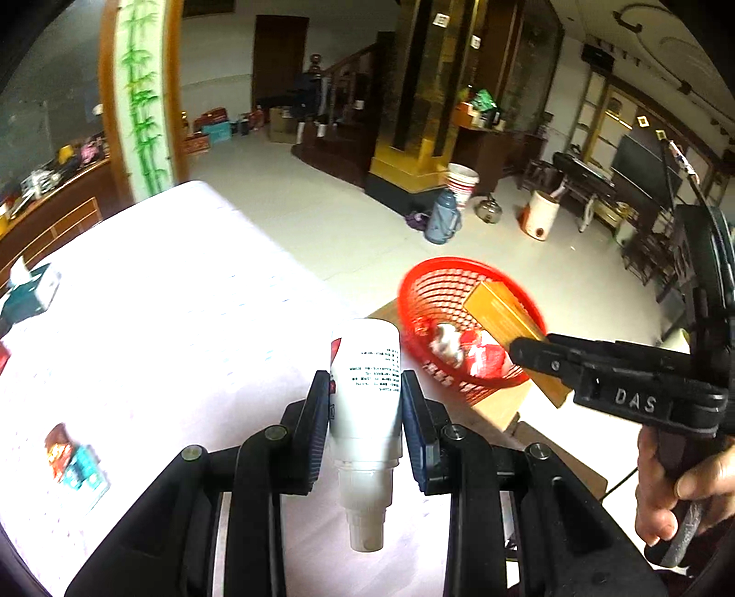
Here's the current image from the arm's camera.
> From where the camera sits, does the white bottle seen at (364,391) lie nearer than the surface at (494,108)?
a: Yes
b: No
a
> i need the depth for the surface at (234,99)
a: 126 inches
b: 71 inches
a
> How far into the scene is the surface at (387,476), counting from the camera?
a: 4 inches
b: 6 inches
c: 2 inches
a
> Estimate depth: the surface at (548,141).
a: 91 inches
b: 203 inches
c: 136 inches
c
